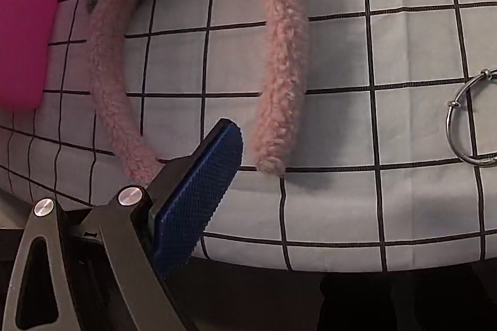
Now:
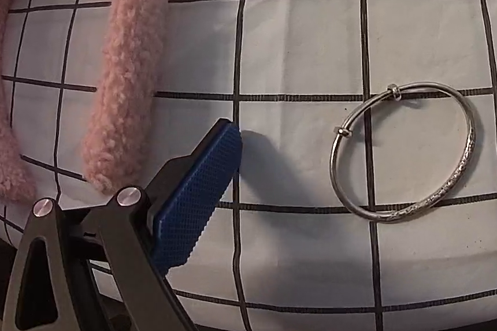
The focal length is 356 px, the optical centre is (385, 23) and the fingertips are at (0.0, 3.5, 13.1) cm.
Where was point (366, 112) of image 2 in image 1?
[467, 90]
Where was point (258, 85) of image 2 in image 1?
[389, 77]
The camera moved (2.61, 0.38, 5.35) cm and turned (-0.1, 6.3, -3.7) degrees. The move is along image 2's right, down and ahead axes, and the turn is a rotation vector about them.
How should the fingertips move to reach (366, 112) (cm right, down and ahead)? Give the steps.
Match in image 1: (467, 90)
Lens distortion: too large to triangulate
Estimated depth ≈ 11.9 cm
Right of the camera = (x - centre x) * depth / focal length = (366 - 385) * 11.9 / 356 = -0.6 cm
Down from the camera = (y - centre y) * depth / focal length = (112 - 23) * 11.9 / 356 = 3.0 cm
From the fingertips = (right, down, depth) - fingertips = (-0.6, 3.0, 11.9) - (0.0, 3.5, 13.1) = (-0.6, -0.5, -1.2) cm
Would closing now pinch that exact spot? yes
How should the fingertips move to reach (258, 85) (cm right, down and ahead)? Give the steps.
Match in image 1: (389, 77)
Lens distortion: too large to triangulate
Estimated depth ≈ 11.8 cm
Right of the camera ≈ -4.5 cm
Down from the camera ≈ 2.2 cm
From the fingertips = (right, down, depth) - fingertips = (-4.5, 2.2, 11.8) - (0.0, 3.5, 13.1) = (-4.5, -1.3, -1.3) cm
Would closing now pinch that exact spot? maybe
